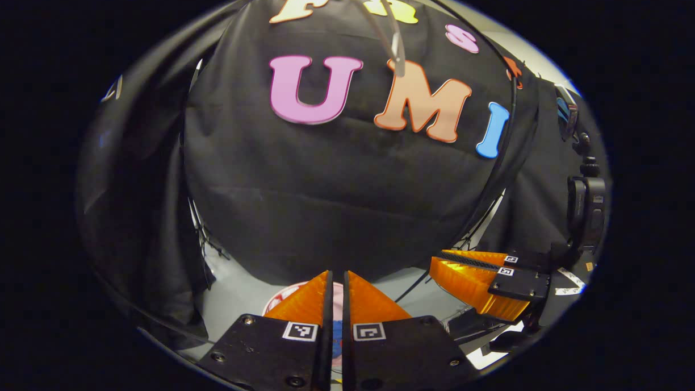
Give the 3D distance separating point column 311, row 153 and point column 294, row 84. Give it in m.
0.238
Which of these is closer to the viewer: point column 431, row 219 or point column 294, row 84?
point column 294, row 84
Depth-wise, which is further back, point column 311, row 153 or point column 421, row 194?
point column 421, row 194
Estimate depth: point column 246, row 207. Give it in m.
0.555
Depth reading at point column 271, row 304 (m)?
0.406
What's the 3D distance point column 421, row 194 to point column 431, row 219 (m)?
0.126
